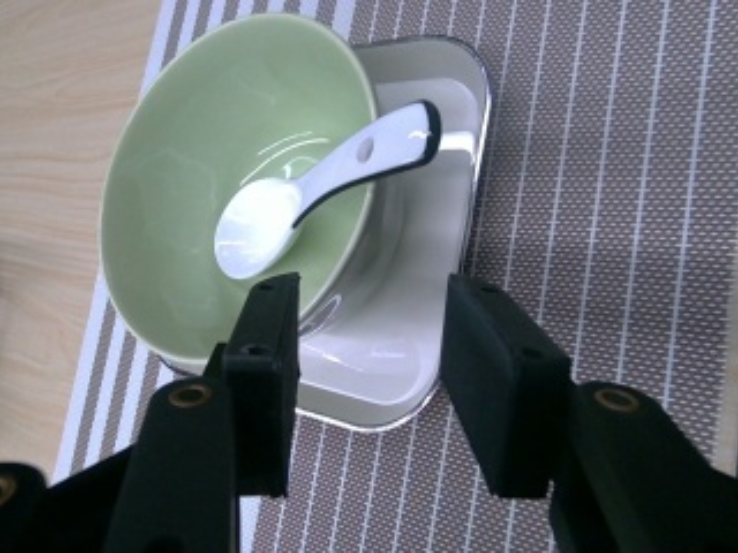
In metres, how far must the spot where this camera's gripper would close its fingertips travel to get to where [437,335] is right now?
0.09

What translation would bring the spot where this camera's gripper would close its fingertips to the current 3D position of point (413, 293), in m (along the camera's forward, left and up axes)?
(0.085, -0.019, 0.000)

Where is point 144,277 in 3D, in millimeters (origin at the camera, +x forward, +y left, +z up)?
(190, 89, 0)

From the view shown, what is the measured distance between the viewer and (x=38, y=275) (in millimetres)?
323

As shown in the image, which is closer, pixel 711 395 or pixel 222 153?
pixel 711 395

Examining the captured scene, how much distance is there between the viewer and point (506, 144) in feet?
0.65

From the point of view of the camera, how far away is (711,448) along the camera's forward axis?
15.3 cm

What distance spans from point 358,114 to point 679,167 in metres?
0.11

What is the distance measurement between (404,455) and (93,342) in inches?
7.95

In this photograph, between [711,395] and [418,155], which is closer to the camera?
[418,155]

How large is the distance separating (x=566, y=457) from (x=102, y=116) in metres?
0.35

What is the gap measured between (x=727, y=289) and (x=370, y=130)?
11.7cm

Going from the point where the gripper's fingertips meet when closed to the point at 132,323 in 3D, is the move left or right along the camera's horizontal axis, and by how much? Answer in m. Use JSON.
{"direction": "left", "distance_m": 0.083}

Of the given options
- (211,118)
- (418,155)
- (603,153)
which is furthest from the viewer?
(211,118)

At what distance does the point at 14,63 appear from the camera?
39.4 centimetres

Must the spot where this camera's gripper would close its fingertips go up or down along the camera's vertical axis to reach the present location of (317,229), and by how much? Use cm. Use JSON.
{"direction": "up", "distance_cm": 2.6}

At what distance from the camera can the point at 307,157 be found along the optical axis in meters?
0.22

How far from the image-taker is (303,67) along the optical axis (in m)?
0.18

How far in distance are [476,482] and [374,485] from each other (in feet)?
0.13

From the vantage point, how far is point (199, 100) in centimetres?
19.6

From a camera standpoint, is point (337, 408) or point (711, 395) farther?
point (337, 408)

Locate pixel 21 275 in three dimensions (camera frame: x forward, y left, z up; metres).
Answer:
(0.331, 0.245, 0.001)

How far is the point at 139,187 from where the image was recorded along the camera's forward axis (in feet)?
0.65

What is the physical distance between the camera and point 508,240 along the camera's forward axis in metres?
0.19

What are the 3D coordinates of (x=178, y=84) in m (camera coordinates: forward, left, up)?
(0.191, 0.075, 0.076)

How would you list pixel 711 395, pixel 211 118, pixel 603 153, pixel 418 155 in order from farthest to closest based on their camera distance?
1. pixel 211 118
2. pixel 603 153
3. pixel 711 395
4. pixel 418 155
